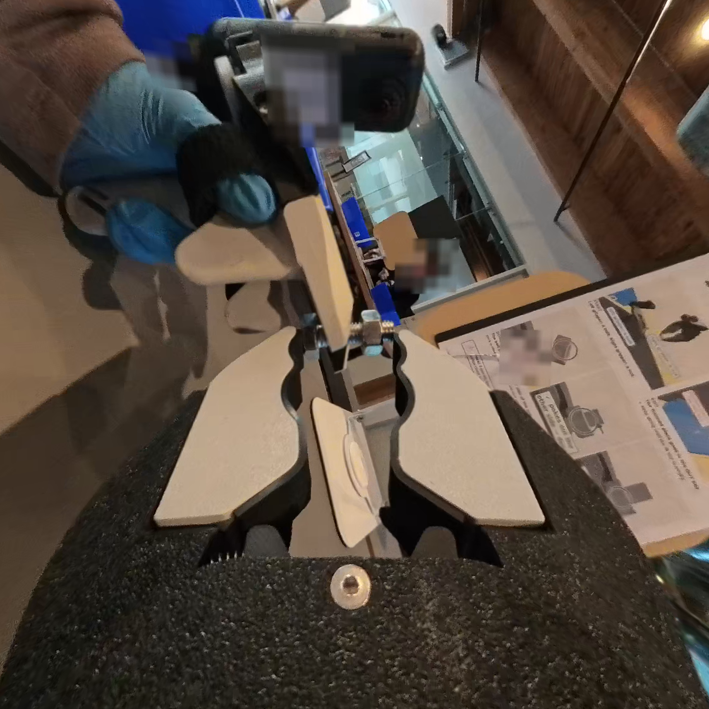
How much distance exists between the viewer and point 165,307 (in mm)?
207

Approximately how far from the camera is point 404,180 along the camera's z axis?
15.280 ft

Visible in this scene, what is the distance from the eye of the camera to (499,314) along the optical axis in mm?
448

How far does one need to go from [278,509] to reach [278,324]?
122mm

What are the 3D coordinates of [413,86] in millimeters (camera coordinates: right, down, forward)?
(30, -140, 176)

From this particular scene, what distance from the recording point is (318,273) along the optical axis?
0.122 meters

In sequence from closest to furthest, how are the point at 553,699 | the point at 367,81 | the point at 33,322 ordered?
the point at 553,699, the point at 33,322, the point at 367,81

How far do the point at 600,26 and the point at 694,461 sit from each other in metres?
4.194

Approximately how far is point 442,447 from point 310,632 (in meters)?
0.044

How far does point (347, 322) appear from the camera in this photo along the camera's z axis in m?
0.131

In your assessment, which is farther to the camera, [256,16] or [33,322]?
[256,16]

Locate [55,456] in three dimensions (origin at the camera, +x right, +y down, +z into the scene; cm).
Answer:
(-11.0, 3.8, 12.1)

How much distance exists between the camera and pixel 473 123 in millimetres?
4489

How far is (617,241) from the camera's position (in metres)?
3.604

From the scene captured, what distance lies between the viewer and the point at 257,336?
0.319 metres

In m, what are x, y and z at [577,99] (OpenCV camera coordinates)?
(2.403, -2.748, 3.655)

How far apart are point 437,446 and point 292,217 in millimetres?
93

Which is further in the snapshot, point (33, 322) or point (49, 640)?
point (33, 322)

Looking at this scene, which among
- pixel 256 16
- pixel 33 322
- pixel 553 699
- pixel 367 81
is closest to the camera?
pixel 553 699

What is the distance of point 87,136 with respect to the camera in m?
0.138

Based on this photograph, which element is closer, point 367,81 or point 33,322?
point 33,322

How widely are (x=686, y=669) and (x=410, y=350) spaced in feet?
0.274

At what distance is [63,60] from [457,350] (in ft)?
1.366
